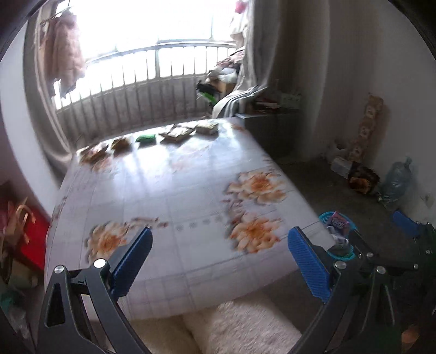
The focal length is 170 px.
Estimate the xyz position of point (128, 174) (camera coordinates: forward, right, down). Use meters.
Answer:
(0.392, -0.231, -0.025)

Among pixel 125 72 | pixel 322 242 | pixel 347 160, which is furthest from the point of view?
pixel 125 72

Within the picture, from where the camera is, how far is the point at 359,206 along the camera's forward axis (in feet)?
3.004

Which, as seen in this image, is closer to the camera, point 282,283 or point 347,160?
point 282,283

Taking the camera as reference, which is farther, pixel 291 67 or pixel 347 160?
pixel 347 160

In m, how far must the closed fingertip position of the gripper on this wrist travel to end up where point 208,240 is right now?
0.143

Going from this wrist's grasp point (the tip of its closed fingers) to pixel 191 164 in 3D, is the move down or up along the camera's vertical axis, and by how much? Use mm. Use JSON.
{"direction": "up", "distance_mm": 84}

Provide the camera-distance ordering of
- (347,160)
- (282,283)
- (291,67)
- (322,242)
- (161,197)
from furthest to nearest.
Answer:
(347,160) > (291,67) > (161,197) > (322,242) > (282,283)

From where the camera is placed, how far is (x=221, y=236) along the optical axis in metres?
0.268

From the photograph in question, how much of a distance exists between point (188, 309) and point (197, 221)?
0.152 metres

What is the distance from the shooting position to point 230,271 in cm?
22.1

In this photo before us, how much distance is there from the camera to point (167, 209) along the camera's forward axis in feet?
1.019

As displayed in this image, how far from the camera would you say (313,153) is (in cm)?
134.6

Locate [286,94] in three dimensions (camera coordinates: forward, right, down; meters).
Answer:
(1.055, 0.519, -0.671)

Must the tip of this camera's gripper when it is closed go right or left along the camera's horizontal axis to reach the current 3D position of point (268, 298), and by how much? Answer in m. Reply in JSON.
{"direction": "right", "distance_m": 0.075}

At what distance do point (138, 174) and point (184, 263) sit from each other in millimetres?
266

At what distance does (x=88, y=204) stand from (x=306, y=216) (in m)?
0.478

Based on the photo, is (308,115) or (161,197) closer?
(161,197)

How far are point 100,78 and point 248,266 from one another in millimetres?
2231

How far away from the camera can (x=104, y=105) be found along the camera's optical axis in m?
1.531

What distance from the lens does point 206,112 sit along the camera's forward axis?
218.8 centimetres

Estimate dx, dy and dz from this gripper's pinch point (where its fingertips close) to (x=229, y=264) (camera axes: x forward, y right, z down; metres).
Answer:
(0.099, 0.017, 0.085)

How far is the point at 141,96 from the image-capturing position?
170.3 cm

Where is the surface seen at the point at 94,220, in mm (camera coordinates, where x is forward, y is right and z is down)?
(274, -256, 77)

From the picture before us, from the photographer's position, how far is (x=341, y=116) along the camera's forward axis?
1192mm

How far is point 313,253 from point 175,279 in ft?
0.659

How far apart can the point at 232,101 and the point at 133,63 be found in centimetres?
141.9
